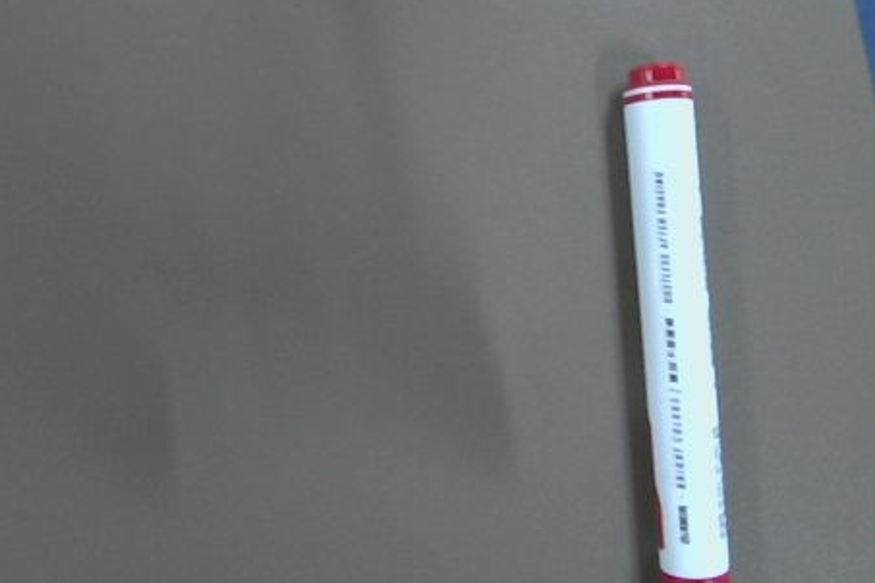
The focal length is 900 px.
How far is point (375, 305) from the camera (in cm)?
19.7
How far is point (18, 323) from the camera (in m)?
0.191
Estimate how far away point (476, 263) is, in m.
0.199
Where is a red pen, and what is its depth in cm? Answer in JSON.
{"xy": [678, 346], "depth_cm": 18.7}
